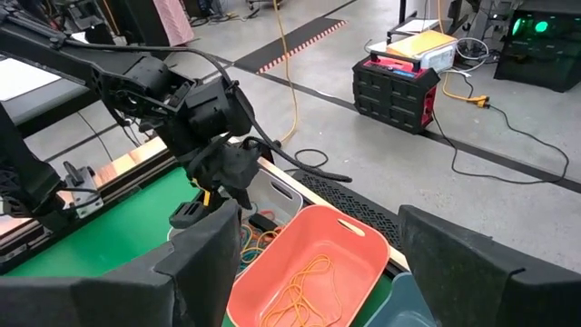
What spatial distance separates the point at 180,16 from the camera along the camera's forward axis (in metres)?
3.85

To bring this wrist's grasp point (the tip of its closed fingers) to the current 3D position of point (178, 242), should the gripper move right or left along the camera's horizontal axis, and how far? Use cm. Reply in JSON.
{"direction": "left", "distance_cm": 3.9}

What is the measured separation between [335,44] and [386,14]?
1.02m

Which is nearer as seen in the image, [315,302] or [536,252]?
[315,302]

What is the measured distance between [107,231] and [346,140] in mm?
1627

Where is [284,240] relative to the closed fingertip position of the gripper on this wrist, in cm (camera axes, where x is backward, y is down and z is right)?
(-33.1, 9.4, -2.6)

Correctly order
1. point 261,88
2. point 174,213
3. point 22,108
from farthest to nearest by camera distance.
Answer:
1. point 261,88
2. point 22,108
3. point 174,213

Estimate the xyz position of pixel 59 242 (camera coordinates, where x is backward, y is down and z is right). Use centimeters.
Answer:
(-58.8, 15.8, -47.9)

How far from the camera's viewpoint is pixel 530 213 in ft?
4.53

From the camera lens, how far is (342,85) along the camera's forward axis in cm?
256.7

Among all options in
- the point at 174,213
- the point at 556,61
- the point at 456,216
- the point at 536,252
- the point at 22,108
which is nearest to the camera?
the point at 174,213

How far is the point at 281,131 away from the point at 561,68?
198.7cm

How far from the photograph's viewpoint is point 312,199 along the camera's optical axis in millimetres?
557

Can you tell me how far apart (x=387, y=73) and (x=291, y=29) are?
2362 mm

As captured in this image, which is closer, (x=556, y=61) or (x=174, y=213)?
(x=174, y=213)

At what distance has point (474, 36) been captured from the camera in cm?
258.5

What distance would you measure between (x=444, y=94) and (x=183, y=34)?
3.35 metres

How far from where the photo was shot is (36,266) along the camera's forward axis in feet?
1.82

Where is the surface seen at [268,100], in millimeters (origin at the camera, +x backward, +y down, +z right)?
(-2591, -573, -233)

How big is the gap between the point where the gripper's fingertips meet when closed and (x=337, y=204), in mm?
813

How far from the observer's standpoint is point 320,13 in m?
4.03

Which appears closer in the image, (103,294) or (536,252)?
(103,294)

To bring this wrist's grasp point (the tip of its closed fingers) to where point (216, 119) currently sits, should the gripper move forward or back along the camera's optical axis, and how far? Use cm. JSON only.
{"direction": "forward", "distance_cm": 26.3}

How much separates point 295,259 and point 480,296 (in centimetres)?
41.7

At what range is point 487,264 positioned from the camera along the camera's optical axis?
0.218 feet

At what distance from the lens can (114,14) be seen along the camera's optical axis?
357.2 cm

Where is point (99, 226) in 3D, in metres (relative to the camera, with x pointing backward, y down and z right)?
(-0.604, 0.128, -0.407)
